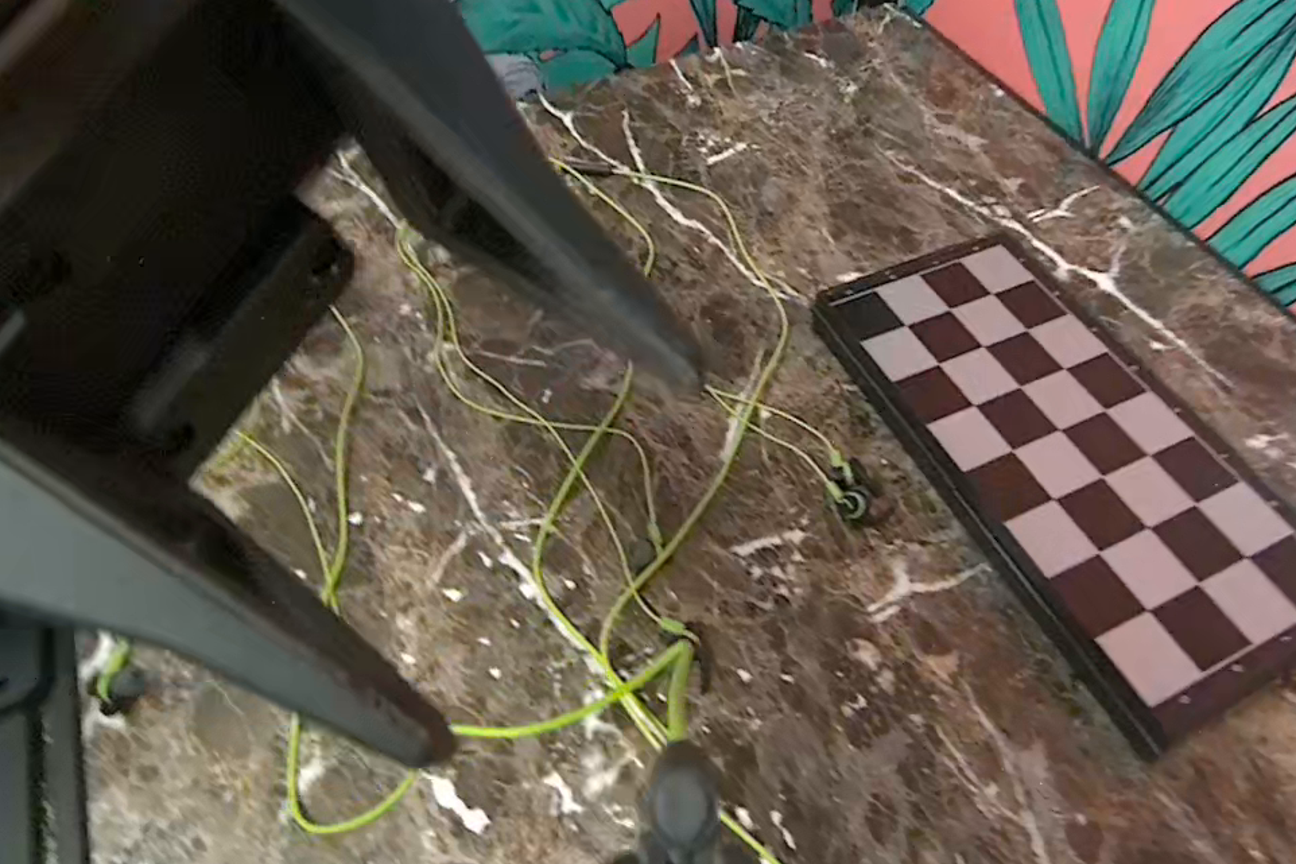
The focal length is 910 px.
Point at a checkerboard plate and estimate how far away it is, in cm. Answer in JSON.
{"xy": [1095, 472], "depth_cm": 46.3}
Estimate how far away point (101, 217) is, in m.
0.126
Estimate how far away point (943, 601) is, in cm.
44.7
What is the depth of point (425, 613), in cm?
43.3
